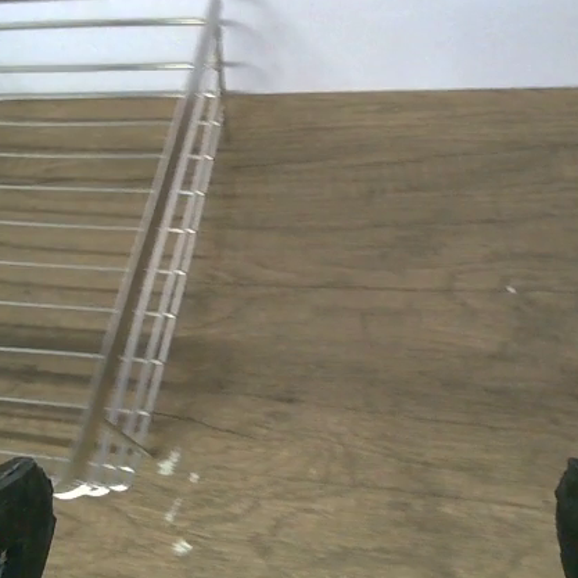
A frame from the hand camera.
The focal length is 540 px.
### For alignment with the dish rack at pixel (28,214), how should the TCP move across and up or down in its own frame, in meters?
left 0.207 m and down 0.043 m

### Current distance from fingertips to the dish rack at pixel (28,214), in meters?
0.382 m

